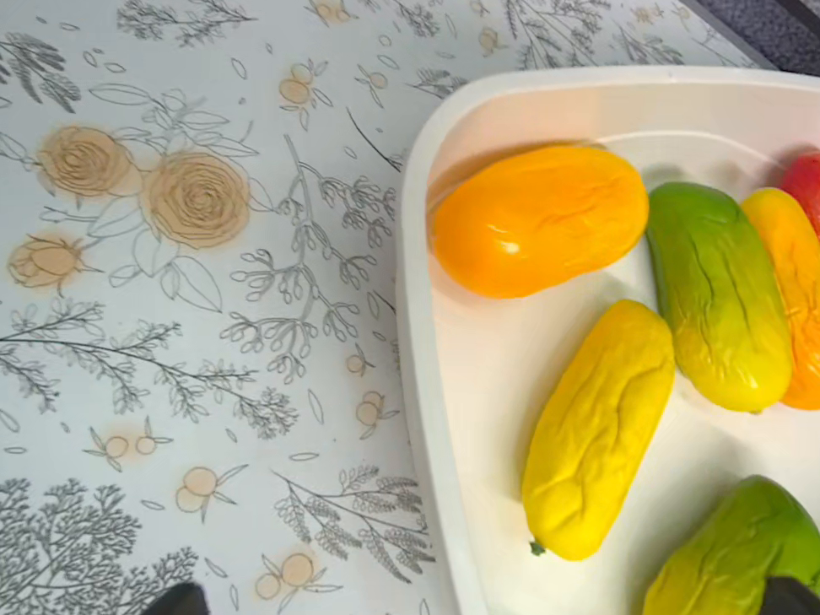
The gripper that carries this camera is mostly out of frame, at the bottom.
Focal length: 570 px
Seen from the wrist camera, the green fruit at pixel column 723, row 311 is offset from the fingertips by 0.127 m right.
The remaining forward travel before the fingers are even with the green fruit at pixel column 723, row 311 is 0.193 m.
